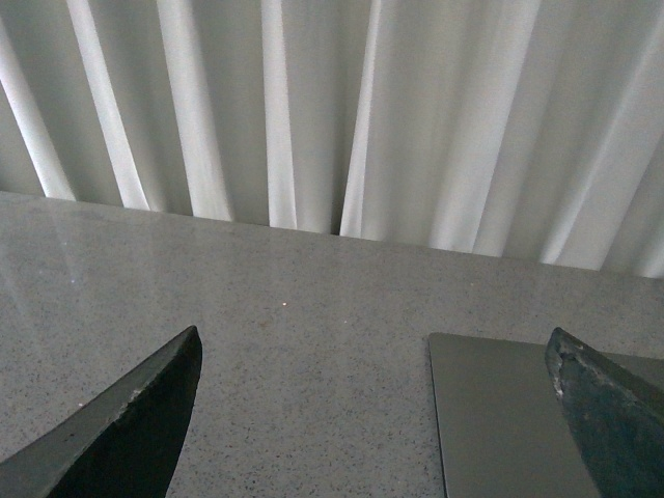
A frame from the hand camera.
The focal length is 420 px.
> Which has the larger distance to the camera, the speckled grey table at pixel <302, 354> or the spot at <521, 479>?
The speckled grey table at pixel <302, 354> lies farther out.
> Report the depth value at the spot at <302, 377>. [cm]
Close to 45.5 cm.
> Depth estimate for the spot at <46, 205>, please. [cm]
It's about 79.7 cm away.
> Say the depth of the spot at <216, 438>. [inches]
15.2 in or so.
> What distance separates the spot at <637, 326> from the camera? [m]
About 0.551 m from the camera.
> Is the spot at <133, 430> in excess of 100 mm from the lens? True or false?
false
